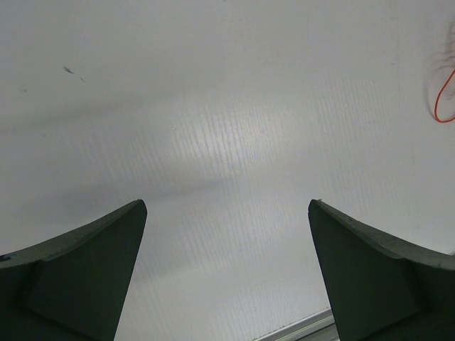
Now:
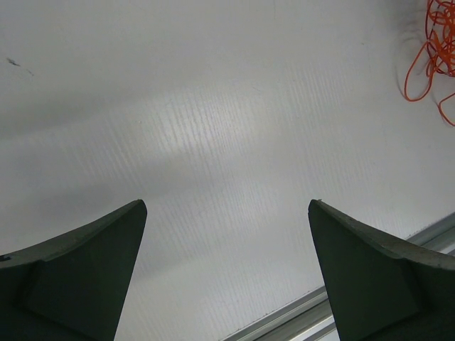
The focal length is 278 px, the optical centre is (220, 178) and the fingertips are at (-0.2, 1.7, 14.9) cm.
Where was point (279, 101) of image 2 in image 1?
[307, 116]
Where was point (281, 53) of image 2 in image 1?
[311, 70]
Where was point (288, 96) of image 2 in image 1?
[317, 111]
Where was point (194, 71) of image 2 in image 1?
[228, 83]
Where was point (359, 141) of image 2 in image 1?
[385, 159]
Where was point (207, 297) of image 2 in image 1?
[225, 302]
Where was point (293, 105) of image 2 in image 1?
[321, 120]
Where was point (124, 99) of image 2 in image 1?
[162, 106]
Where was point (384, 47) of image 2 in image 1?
[415, 68]
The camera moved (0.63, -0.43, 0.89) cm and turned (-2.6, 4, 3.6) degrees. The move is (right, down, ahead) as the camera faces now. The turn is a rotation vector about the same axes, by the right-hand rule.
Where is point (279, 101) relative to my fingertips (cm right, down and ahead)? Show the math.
Same point in image 1: (307, 116)
Lens distortion: small
Without the rotation = (307, 116) rotated by (2.6, -4, -3.6) degrees = (283, 99)
Disparity in x = 283 − 279 = 4 px, too small to triangulate
Depth ≈ 24.7 cm
Right of the camera = (x − centre x) × depth ÷ focal length = (279 − 220) × 24.7 ÷ 278 = 5.2 cm
Down from the camera = (y − centre y) × depth ÷ focal length = (101 − 178) × 24.7 ÷ 278 = -6.8 cm
From the fingertips = (right, down, depth) − fingertips = (5.2, -6.8, 24.7) − (-0.2, 1.7, 14.9) = (5.4, -8.5, 9.8) cm
Between the fingers? no
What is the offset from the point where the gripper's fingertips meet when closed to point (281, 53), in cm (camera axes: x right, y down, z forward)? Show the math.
Same point in image 1: (311, 70)
Lens distortion: small
Without the rotation = (311, 70) rotated by (2.6, -4, -3.6) degrees = (284, 53)
Disparity in x = 284 − 281 = 3 px, too small to triangulate
Depth ≈ 24.2 cm
Right of the camera ≈ 5.5 cm
Down from the camera ≈ -11.1 cm
From the fingertips = (right, down, depth) − fingertips = (5.5, -11.1, 24.2) − (-0.2, 1.7, 14.9) = (5.7, -12.8, 9.3) cm
Between the fingers? no
